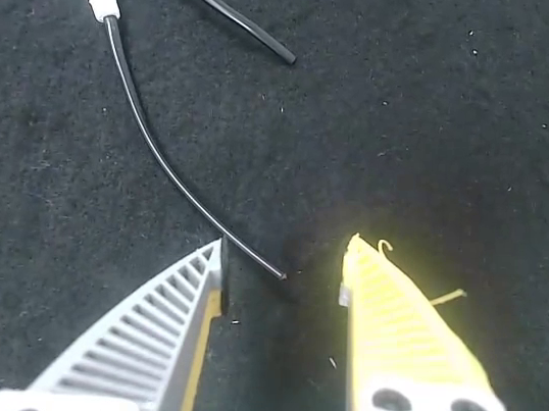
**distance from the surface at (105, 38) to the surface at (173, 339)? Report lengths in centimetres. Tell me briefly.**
The estimated distance from the surface at (173, 339) to the surface at (105, 38) is 13.7 centimetres.

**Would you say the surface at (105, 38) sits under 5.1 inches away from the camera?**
Nope

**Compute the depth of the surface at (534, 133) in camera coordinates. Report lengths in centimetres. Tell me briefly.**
The depth of the surface at (534, 133) is 19.9 centimetres.

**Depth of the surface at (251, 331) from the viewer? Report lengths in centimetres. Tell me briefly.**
From where the picture was taken, the surface at (251, 331) is about 16.0 centimetres away.

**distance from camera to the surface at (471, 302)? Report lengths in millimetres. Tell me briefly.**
The camera sees the surface at (471, 302) at a depth of 174 millimetres.

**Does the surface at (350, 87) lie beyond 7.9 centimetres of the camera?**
Yep

